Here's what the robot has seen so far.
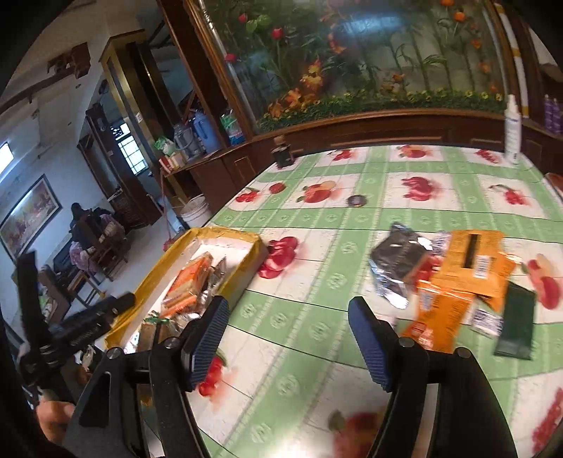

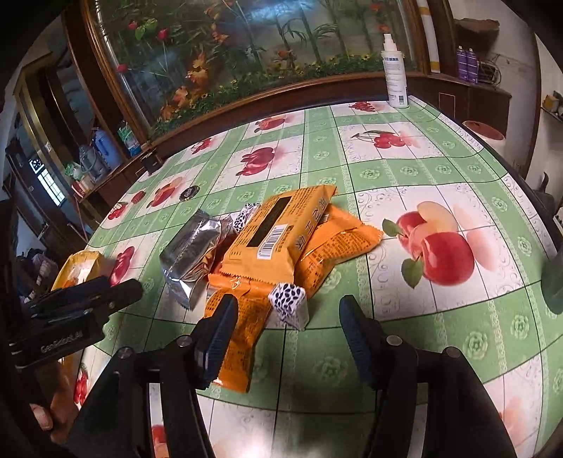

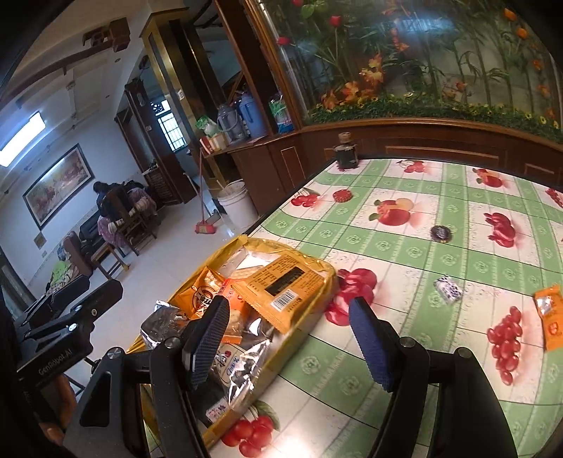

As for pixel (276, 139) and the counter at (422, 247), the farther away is pixel (276, 139).
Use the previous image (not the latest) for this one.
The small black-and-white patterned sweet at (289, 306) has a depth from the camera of 11.9 centimeters.
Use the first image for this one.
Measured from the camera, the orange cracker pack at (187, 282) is 25.2 centimeters away.
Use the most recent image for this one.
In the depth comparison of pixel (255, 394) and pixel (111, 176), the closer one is pixel (255, 394).
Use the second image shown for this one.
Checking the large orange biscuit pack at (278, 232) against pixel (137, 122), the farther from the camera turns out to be pixel (137, 122).
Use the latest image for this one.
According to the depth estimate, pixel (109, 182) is 338.6 centimeters from the camera.
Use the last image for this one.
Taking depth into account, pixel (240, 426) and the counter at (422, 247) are 32.1 centimeters apart.
